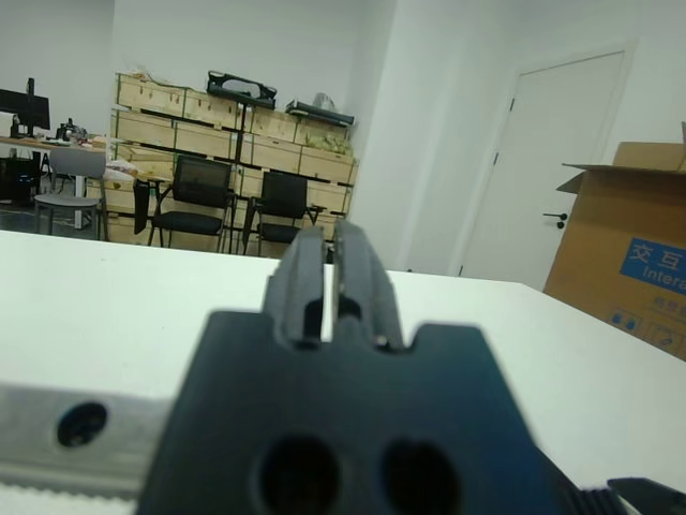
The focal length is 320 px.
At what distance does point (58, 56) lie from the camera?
313.2 centimetres

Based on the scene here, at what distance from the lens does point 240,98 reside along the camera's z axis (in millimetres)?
2609

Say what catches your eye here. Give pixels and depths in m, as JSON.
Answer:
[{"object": "cardboard box", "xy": [643, 259], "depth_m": 1.847}]

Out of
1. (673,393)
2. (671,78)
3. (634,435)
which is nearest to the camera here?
(634,435)

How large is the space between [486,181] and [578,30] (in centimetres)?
135.5

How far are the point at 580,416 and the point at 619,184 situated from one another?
2.397 m

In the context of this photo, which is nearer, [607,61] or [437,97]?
[607,61]

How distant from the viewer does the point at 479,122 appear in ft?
10.403

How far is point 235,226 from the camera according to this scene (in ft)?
8.838

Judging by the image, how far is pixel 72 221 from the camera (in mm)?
2846

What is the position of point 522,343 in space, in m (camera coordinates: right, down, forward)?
(0.328, 0.140, 0.523)

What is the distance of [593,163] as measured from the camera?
2.279 metres

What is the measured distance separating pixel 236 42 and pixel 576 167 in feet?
10.433

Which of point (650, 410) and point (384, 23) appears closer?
point (650, 410)

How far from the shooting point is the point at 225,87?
2642mm

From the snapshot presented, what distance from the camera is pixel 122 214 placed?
2549 millimetres

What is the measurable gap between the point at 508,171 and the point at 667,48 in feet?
4.327

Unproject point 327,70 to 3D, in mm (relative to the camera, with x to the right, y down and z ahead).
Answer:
(31, -2013, 3369)
